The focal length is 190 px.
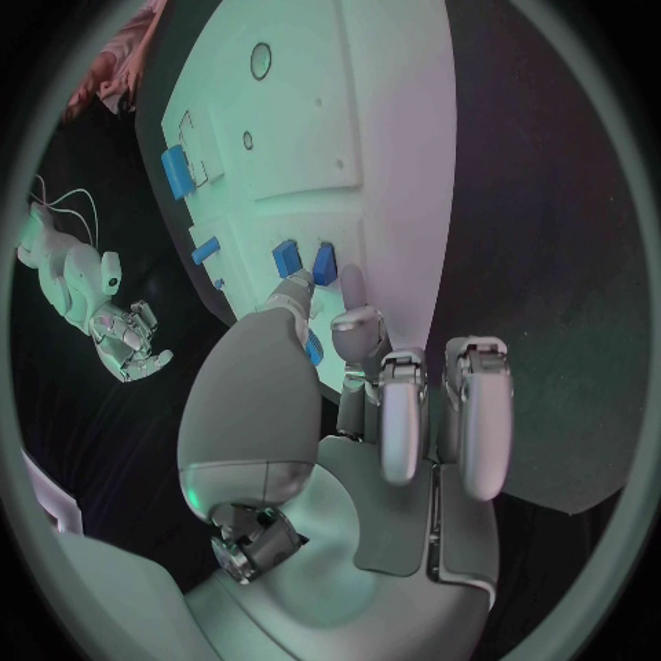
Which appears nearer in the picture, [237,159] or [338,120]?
[338,120]

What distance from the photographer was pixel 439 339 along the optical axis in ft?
0.43

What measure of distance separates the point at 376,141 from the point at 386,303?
0.09 metres

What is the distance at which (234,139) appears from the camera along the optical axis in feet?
0.36

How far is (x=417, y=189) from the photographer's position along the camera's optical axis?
8.1 centimetres

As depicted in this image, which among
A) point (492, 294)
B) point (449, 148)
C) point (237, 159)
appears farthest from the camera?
point (237, 159)

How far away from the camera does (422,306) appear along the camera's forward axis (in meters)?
0.12

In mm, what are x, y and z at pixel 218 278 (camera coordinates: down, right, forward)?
(-72, -195, 280)

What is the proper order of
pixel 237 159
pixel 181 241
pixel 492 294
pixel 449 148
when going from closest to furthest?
pixel 449 148 → pixel 492 294 → pixel 237 159 → pixel 181 241

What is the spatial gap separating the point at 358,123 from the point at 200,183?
0.568 feet

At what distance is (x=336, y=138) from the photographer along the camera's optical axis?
8.1cm

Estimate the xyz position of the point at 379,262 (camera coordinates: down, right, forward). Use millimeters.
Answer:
(-37, 31, 121)

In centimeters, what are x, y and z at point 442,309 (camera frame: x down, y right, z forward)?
(-1.2, 7.5, 11.6)

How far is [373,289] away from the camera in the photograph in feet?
0.45

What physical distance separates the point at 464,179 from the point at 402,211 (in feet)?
0.12

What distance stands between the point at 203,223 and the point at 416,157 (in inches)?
10.71

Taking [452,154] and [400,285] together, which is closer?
[452,154]

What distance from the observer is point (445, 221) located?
0.270ft

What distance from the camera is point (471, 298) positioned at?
3.91 inches

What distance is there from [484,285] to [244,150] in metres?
0.19

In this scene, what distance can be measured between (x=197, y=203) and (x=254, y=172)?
0.16 metres

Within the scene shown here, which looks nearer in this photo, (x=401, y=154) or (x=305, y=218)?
(x=401, y=154)

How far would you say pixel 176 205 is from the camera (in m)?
0.25
